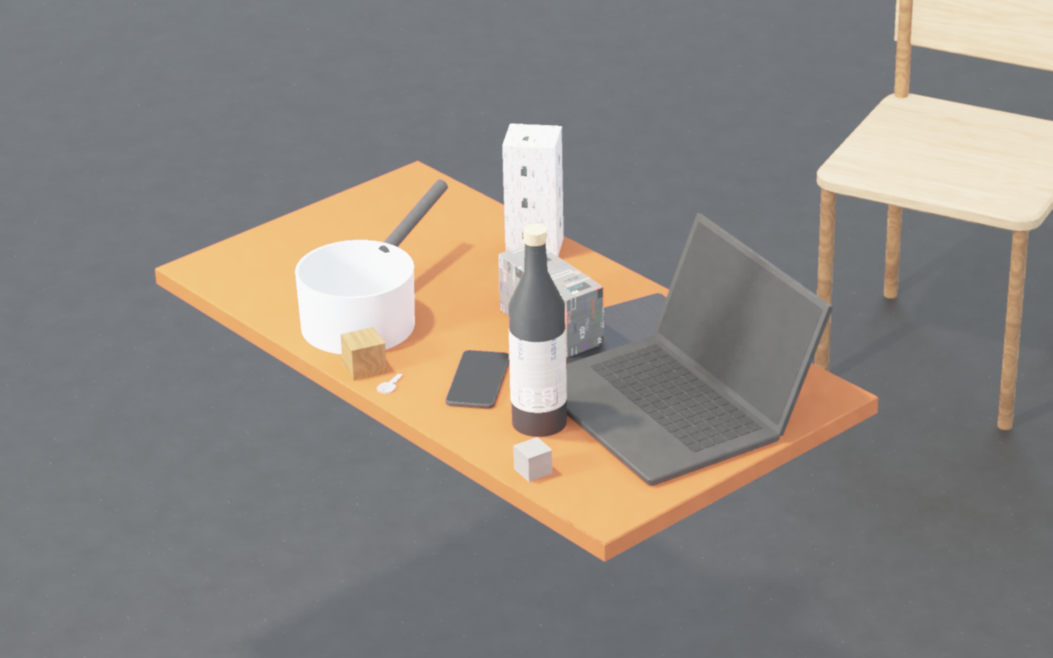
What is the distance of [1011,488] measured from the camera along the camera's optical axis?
4.989 metres

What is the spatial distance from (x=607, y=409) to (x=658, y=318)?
21.8cm

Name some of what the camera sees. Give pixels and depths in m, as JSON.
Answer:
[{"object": "key", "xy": [388, 386], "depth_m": 3.779}, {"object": "box", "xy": [533, 183], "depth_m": 4.025}]

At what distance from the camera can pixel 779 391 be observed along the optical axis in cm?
363.7

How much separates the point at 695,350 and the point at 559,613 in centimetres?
102.9

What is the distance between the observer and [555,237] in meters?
4.066

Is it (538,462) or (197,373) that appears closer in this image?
(538,462)

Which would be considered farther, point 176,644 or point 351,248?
point 176,644

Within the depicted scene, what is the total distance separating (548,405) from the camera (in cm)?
364.0

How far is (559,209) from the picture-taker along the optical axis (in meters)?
4.087

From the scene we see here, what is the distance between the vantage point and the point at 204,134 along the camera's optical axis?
633.7cm

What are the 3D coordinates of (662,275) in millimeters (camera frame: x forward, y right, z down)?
(5709, 289, -114)

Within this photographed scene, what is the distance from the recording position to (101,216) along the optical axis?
19.658 feet

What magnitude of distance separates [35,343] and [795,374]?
234.5 cm

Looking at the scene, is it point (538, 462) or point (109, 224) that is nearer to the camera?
point (538, 462)

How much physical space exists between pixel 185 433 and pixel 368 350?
1.504 meters

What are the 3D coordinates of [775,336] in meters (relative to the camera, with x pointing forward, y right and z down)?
(3.653, 0.338, 0.011)

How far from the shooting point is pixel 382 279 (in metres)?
3.977
